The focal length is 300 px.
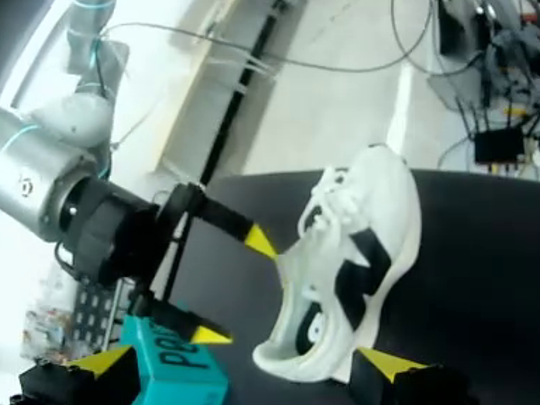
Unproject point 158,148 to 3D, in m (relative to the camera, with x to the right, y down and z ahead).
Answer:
(-1.050, -0.537, 2.665)

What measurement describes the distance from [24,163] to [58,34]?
3549mm

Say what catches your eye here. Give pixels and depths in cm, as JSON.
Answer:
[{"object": "shoe", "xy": [345, 253], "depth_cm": 28.4}, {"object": "teal shoebox", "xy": [172, 394], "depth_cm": 42.3}]

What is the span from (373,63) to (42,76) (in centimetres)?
315.7

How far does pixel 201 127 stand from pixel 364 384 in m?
3.423

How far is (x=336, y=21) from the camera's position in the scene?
2.266 m

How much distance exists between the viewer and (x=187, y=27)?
10.032 ft

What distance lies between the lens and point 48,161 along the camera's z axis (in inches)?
7.98

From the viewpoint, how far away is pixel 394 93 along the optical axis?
1.472 metres

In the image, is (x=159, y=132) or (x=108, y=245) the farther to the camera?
(x=159, y=132)

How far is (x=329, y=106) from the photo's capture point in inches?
77.12

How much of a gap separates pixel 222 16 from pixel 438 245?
3.124 m

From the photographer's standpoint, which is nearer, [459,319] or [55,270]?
[459,319]

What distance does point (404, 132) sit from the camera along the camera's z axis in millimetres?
1314

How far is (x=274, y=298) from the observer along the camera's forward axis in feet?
1.576

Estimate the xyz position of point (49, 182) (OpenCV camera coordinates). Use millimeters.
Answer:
(-181, -23, 198)

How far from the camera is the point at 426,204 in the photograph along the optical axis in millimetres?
312

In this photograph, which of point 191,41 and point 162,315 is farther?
point 191,41
